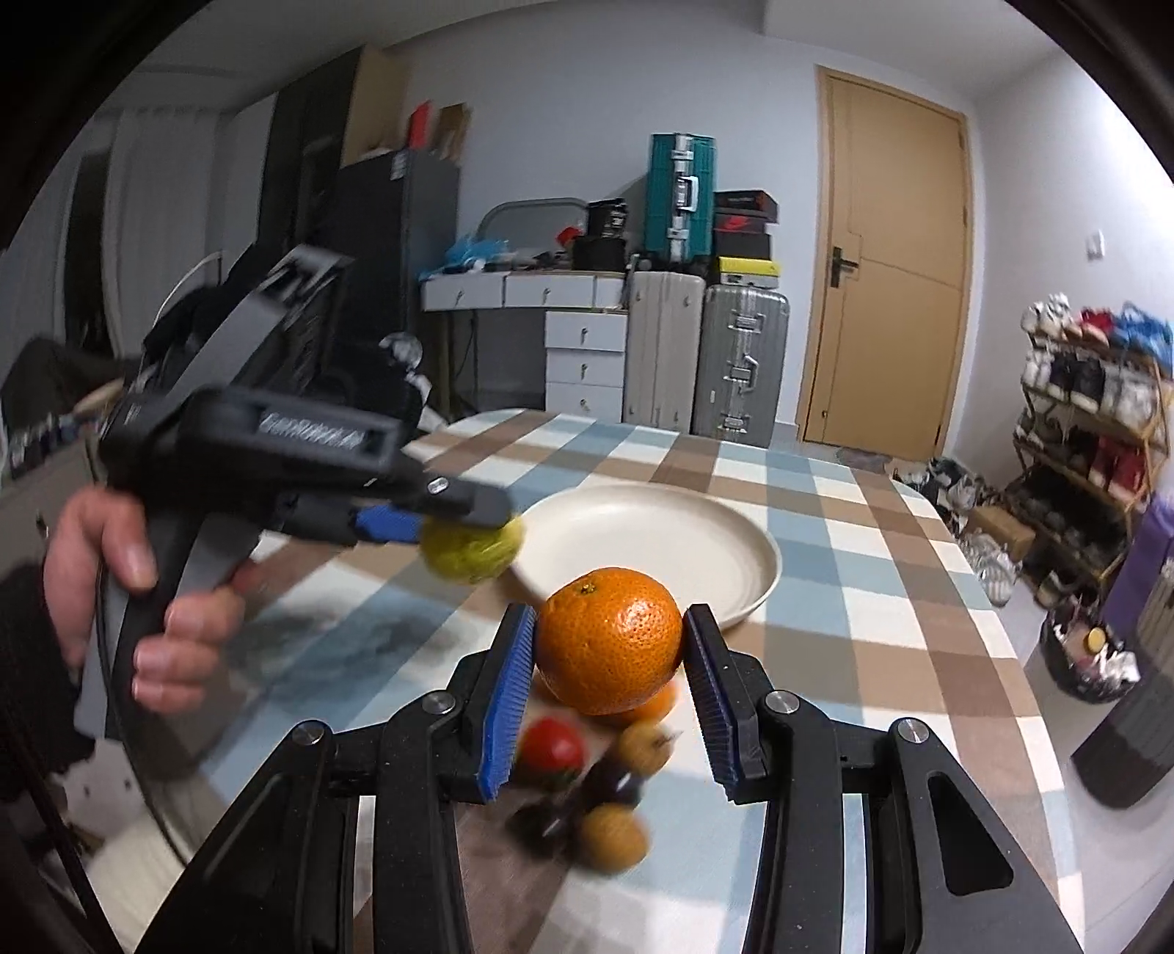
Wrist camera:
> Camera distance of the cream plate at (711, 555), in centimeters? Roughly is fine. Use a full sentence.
Along the camera's viewing axis, the cream plate at (711, 555) is 37 centimeters out.
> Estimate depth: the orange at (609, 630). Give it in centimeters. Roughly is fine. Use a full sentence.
The camera sees the orange at (609, 630) at a depth of 11 centimeters.
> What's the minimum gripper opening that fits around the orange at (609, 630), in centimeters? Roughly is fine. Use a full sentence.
In reality, the orange at (609, 630) is 4 centimeters wide.
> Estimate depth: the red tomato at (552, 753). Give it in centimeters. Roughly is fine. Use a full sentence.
In camera coordinates, the red tomato at (552, 753) has a depth of 17 centimeters.
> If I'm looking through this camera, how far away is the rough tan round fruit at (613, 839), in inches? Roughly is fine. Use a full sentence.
Seen from the camera, the rough tan round fruit at (613, 839) lies at a depth of 5 inches.
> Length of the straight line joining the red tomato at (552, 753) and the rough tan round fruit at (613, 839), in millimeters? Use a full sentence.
The vector from the red tomato at (552, 753) to the rough tan round fruit at (613, 839) has a length of 48 millimeters.
